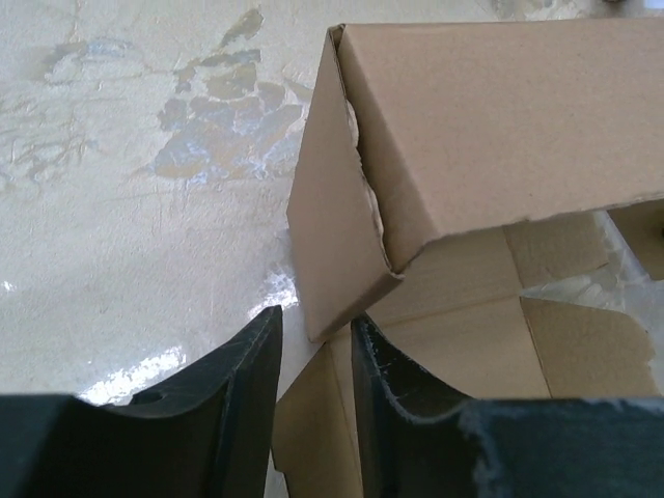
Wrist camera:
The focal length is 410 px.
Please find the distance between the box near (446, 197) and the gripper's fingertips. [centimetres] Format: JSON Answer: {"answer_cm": 7.7}
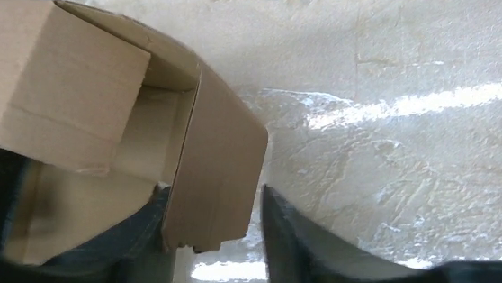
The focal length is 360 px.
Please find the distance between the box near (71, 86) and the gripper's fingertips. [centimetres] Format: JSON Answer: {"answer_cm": 7.1}
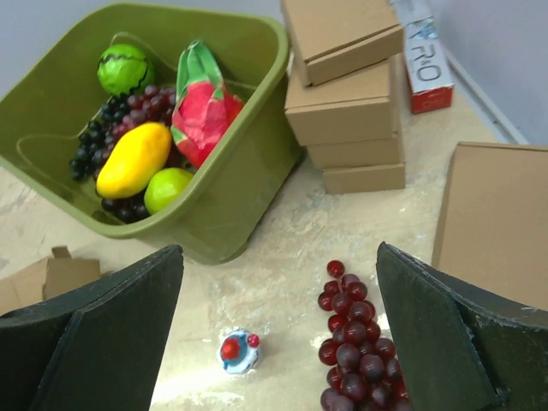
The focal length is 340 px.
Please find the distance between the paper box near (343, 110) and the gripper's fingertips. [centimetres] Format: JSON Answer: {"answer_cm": 18.5}
